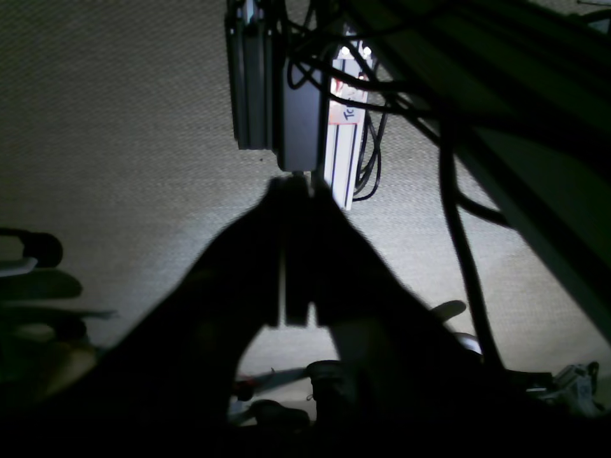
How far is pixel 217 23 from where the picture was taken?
0.50 metres

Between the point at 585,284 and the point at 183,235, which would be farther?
the point at 183,235

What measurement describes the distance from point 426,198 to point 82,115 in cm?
68.1

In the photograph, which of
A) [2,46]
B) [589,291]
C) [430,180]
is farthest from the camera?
[430,180]

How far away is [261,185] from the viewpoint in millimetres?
697

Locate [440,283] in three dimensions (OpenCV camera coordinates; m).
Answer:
(0.376, 0.152, 0.971)

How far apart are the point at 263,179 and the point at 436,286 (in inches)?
23.53

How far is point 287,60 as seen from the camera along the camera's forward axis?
496mm

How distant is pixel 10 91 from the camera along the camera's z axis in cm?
53.6

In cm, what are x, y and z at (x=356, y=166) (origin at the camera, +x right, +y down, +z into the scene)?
(9.2, -11.3, 63.1)

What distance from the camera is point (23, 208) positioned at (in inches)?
26.82

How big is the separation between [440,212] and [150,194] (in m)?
0.63

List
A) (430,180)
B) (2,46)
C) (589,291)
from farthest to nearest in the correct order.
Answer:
(430,180)
(2,46)
(589,291)

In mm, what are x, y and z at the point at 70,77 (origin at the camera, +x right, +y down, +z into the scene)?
(-366, -236, 530)

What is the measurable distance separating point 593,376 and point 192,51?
1.86 meters

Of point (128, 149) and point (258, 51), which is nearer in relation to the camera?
point (258, 51)

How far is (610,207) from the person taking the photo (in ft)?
0.34

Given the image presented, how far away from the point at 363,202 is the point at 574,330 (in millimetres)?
1026

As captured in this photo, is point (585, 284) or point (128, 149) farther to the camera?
point (128, 149)

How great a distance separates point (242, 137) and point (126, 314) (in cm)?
65.8

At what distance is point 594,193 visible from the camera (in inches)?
4.32

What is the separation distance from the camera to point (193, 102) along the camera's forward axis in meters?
0.57

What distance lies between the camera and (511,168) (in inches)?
5.65
